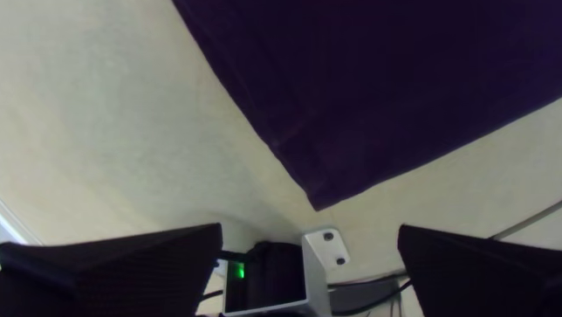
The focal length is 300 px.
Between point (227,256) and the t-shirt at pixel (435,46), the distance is 199 mm.
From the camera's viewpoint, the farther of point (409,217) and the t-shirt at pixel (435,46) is point (409,217).
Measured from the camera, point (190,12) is 123 mm away.
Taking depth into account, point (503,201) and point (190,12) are 279 mm apart.
